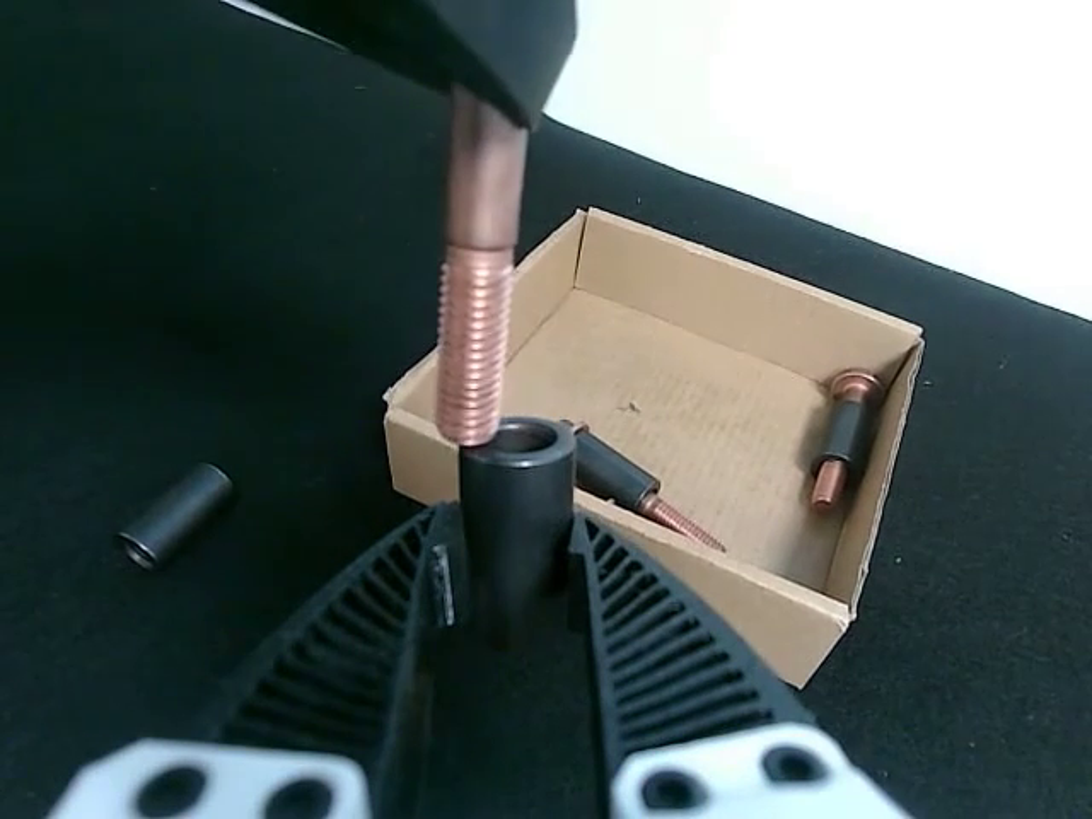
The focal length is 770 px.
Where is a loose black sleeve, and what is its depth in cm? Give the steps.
Location: (173, 514)
Edges: (159, 498), (193, 532)
Size in the image = √((193 - 159)² + (532 - 498)²) = 48 px
Physical size ≈ 1.6 cm
Depth = focal length · physical size / size in the image = 770 · 1.6 / 48 = 25.7 cm
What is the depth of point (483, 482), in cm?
12.0
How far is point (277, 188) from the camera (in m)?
0.419
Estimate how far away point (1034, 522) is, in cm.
30.3
